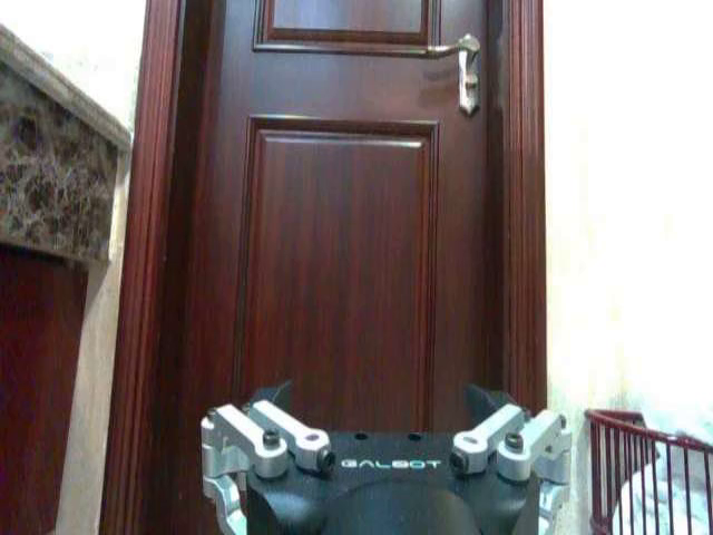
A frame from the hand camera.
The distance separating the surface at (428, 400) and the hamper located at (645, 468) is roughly 14.6 inches.
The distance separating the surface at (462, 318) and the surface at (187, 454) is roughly 24.9 inches.
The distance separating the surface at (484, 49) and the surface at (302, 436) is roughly 34.7 inches.
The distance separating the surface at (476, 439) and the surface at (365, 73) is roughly 32.3 inches.
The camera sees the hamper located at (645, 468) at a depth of 21.0 inches.
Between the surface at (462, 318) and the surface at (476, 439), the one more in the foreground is the surface at (476, 439).
